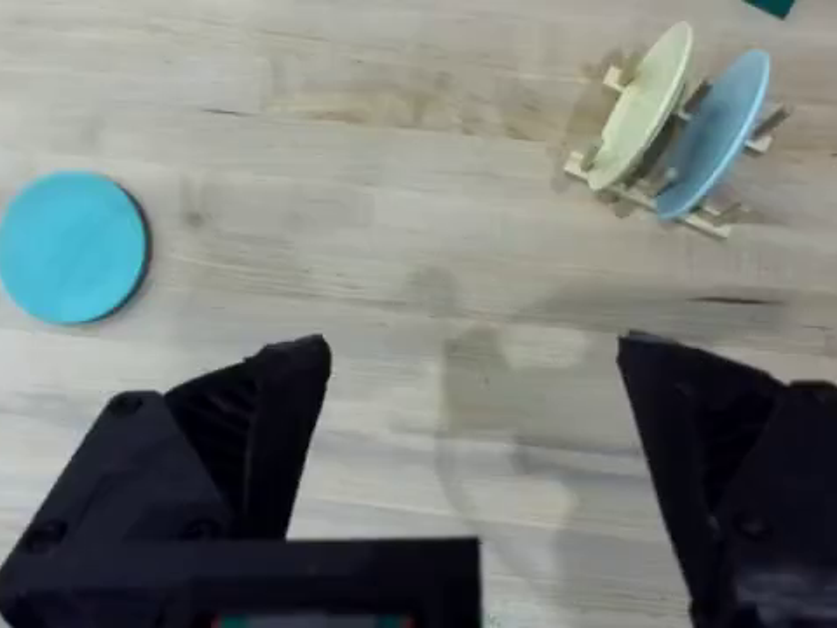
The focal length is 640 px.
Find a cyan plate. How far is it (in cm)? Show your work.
Position in the image: (72, 232)
Endpoints: (71, 171), (71, 321)
Size in pixels = 321 - 171 = 150 px
Physical size: about 11.4 cm
Depth = focal length * physical size / size in pixels = 640 * 11.4 / 150 = 48.6 cm
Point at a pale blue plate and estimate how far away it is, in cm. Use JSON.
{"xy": [712, 140], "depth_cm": 39.1}
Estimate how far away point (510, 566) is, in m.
0.465
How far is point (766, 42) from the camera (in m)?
0.473
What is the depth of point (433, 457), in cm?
47.1
